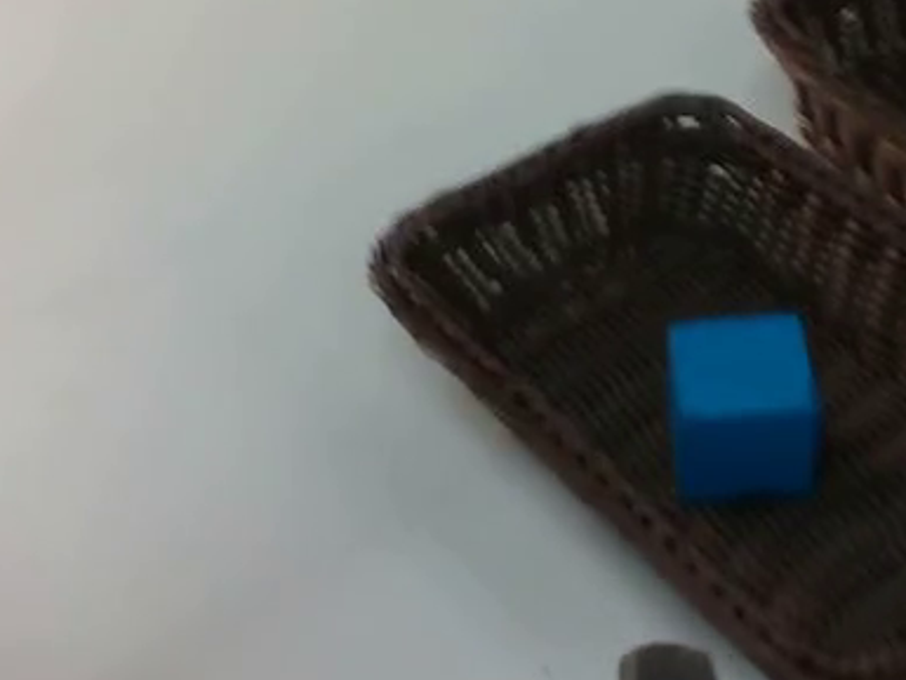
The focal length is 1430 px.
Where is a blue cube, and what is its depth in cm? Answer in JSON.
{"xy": [744, 403], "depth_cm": 51.3}
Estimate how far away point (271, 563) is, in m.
0.550
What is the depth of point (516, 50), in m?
0.803
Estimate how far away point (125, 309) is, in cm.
65.9
